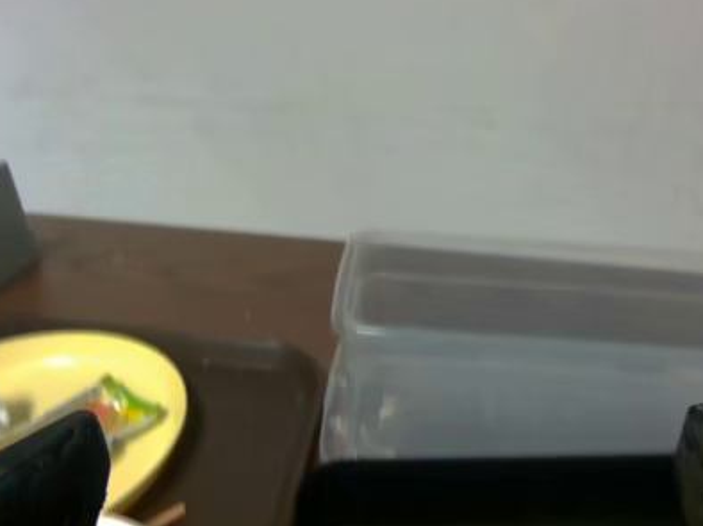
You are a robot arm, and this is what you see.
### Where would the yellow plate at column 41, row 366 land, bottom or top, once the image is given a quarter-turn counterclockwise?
bottom

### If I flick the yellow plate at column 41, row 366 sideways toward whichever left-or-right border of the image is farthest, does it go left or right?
right

